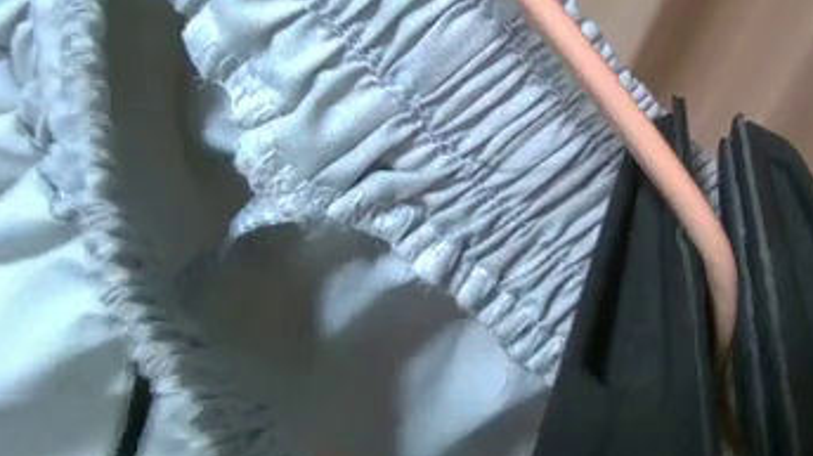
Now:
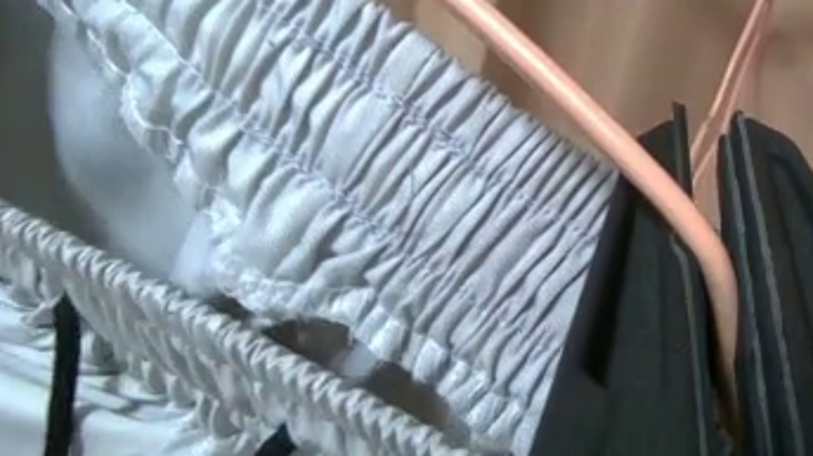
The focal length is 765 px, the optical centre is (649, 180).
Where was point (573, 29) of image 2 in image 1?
out of view
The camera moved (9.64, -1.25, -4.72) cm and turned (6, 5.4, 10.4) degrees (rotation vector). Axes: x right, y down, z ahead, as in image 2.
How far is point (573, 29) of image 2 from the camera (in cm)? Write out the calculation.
Same point in image 1: out of view, so can't triangulate
Depth by eye ≈ 74.4 cm
